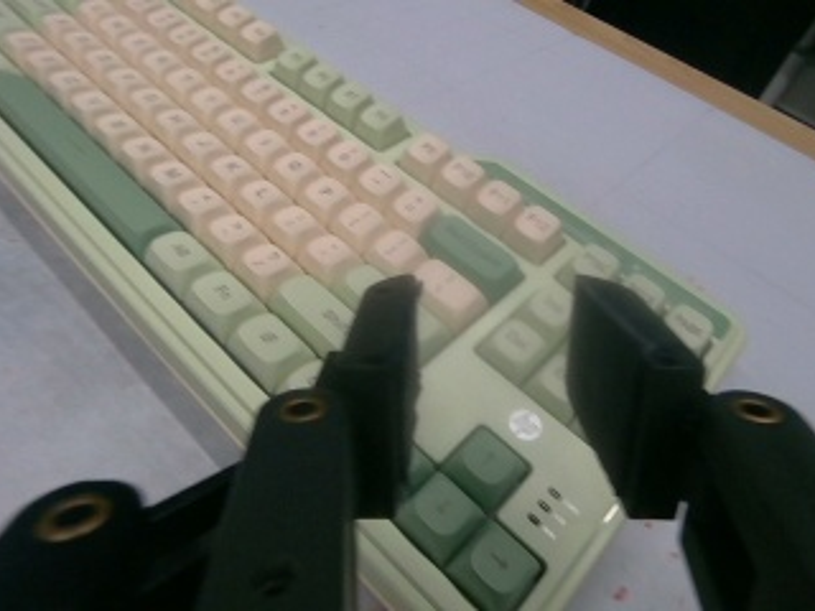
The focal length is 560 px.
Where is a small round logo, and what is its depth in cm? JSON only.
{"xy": [528, 426], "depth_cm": 16.8}
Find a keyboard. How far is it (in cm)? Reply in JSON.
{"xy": [238, 187], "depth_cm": 20.7}
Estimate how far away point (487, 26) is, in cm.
40.7
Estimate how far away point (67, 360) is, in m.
0.181
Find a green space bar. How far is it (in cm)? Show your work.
Pixel: (131, 212)
Opposite edges: (62, 175), (95, 142)
Span in the image = sqrt((95 - 62)^2 + (175 - 142)^2) = 47 px
Actual span: about 1.7 cm
Depth = focal length * actual span / span in the image = 560 * 1.7 / 47 = 20.3 cm
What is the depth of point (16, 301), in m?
0.191
